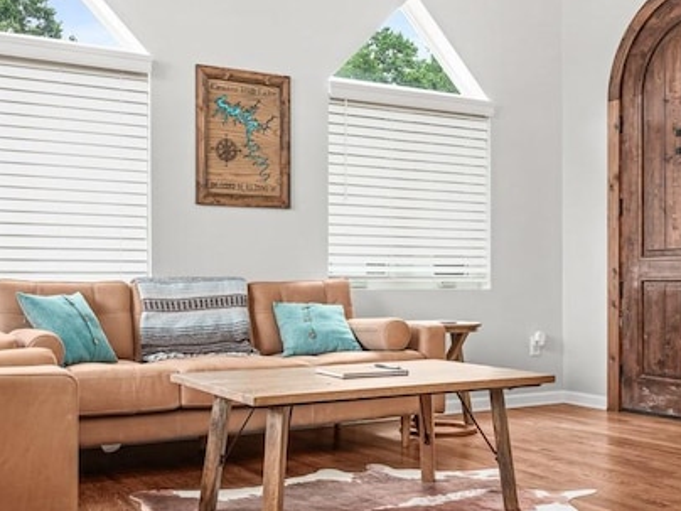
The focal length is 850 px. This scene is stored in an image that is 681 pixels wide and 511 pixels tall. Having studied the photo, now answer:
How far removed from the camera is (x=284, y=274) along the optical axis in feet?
15.3

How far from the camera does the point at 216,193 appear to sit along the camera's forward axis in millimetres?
4451

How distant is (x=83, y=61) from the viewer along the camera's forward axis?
4167mm

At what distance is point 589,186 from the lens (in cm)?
545

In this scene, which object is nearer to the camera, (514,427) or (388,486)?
(388,486)

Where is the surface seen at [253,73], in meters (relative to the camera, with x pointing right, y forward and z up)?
(-0.46, 4.57, 0.97)

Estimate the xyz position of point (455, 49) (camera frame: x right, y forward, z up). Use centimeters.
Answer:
(71, 531, 127)

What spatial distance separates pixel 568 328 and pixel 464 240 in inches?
37.4

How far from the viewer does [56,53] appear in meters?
4.10

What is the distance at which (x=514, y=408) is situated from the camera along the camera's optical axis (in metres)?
5.26

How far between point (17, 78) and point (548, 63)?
3338 mm

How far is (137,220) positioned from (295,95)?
1.13 meters

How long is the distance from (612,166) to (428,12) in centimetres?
147

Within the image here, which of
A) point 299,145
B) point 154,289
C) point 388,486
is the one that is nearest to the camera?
point 388,486

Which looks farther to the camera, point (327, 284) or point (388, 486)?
point (327, 284)

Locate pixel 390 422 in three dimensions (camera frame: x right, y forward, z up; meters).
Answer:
(0.28, 4.70, -0.92)

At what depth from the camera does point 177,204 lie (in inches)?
172

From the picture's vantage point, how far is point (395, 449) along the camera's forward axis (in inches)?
155

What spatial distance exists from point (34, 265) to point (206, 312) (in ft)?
2.84

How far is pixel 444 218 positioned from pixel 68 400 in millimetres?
3678

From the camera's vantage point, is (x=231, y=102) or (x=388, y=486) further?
(x=231, y=102)

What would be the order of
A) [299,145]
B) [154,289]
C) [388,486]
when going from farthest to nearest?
[299,145] > [154,289] > [388,486]

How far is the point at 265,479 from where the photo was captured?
2.43 m
